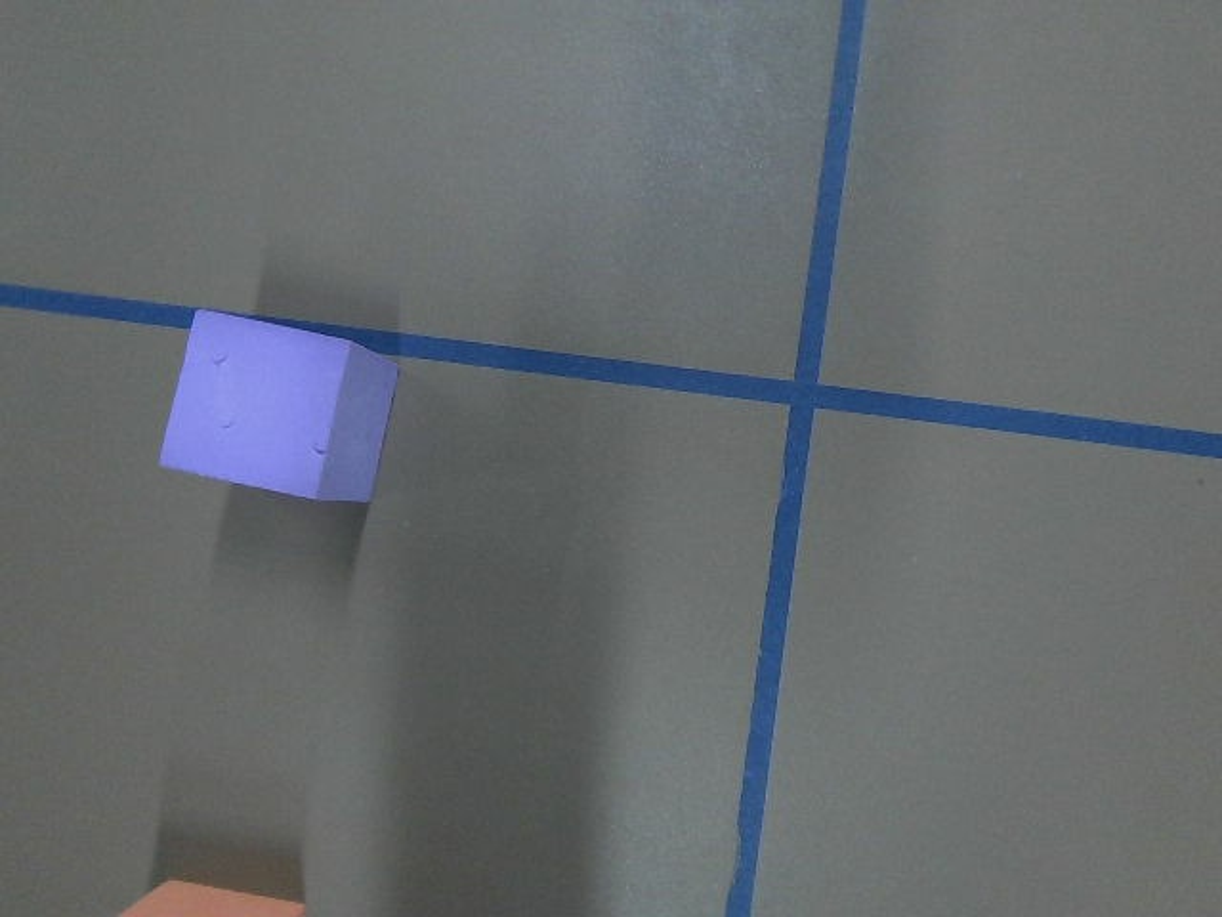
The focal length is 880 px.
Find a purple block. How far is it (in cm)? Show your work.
Location: (281, 409)
Endpoints: (179, 387), (384, 431)
Span in pixels = sqrt((384 - 179)**2 + (431 - 387)**2) = 210 px
Physical span ~ 8.0 cm
Distance from the camera = focal length * physical span / span in pixels = 880 * 8.0 / 210 = 33.5 cm
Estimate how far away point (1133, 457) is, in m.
0.367
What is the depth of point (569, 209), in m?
0.387
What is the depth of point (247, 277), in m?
0.391
